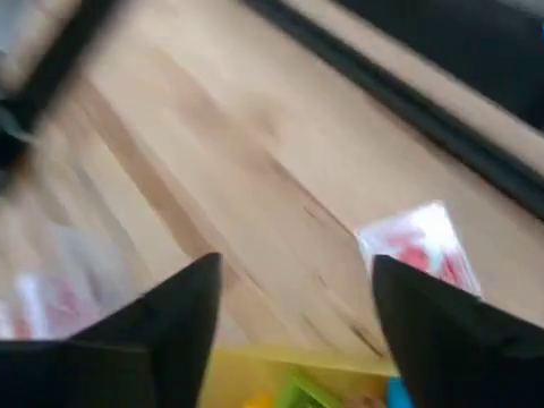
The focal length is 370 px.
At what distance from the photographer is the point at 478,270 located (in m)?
0.265

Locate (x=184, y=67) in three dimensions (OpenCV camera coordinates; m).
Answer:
(-0.099, -0.154, 0.416)

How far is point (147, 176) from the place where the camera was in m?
0.414

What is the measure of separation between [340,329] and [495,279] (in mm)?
118

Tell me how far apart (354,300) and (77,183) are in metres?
0.368

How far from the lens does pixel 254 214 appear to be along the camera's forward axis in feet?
1.143

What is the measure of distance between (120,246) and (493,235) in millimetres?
361

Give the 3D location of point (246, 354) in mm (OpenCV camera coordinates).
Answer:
(-23, 134, 328)

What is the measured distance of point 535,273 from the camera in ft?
0.822

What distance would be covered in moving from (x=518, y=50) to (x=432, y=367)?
67.1cm

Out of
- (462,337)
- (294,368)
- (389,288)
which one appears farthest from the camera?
(294,368)

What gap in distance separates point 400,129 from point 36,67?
1.670 ft

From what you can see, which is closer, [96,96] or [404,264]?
[404,264]

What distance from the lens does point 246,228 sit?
350 millimetres

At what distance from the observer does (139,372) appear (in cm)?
5.4

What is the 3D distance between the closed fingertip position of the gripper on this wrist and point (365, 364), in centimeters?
21.3

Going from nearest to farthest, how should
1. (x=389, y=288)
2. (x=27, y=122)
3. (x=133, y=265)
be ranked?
(x=389, y=288)
(x=133, y=265)
(x=27, y=122)

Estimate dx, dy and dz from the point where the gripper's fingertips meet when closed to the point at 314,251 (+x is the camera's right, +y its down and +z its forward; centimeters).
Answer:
(2.8, 2.1, 20.9)

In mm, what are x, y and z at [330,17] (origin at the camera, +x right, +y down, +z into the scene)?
(52, -168, 335)

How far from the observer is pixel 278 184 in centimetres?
34.3

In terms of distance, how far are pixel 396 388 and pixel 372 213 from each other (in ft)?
0.423

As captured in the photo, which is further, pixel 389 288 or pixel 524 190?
pixel 524 190

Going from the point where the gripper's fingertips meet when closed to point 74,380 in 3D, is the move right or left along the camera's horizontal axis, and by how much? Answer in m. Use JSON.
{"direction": "left", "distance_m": 0.029}

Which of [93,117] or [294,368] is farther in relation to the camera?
[93,117]

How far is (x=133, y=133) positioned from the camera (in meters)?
0.435

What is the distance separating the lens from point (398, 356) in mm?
91

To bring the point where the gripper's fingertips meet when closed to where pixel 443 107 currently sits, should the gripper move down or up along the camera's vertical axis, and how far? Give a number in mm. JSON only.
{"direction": "up", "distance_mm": 92}
